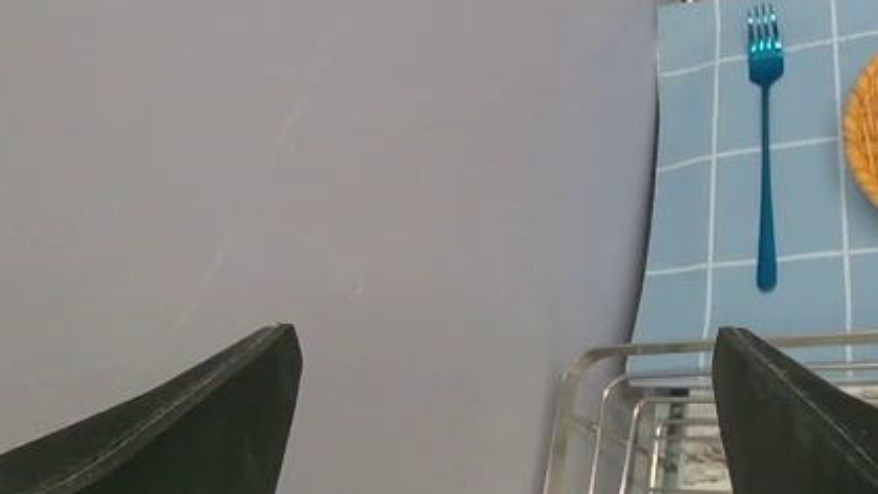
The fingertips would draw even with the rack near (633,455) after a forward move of 13.0 cm.
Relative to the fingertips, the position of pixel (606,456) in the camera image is lower.
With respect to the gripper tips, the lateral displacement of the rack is 6.1 cm to the right.
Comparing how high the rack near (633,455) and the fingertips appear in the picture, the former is lower.
